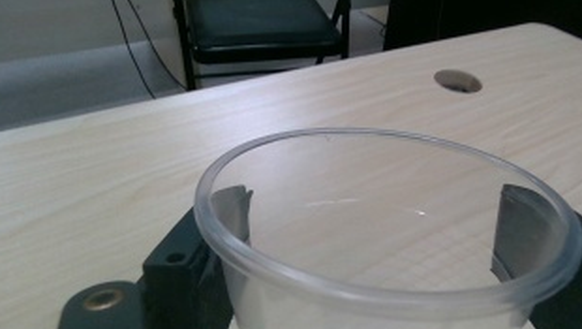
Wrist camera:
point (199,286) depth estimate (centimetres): 7.4
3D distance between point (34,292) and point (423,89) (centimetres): 33.9
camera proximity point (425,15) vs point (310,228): point (310,228)
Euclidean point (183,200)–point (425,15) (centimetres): 131.7
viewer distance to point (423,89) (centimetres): 38.7
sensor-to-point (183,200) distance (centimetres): 26.5
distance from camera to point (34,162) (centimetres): 28.9
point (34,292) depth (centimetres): 21.3
